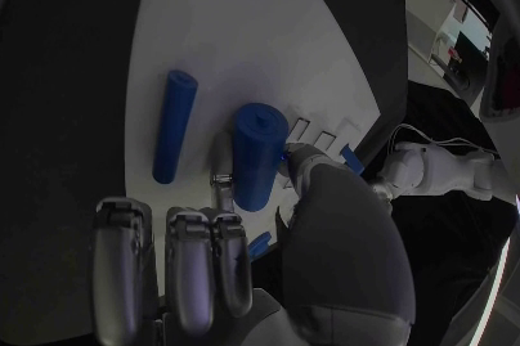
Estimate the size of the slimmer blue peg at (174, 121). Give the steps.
Real size: about 4.8 cm
Opposite edges: (162, 183), (184, 72)
Size in pixels = sqrt((184 - 162)^2 + (183 - 72)^2) = 113 px
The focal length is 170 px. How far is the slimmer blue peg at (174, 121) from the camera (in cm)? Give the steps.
Distance = focal length * real size / size in pixels = 170 * 4.8 / 113 = 7.2 cm
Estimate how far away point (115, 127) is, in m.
0.069
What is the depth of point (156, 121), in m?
0.078
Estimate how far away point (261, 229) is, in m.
0.308
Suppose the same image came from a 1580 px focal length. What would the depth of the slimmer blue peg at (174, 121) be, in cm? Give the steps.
Distance = focal length * real size / size in pixels = 1580 * 4.8 / 113 = 67.1 cm
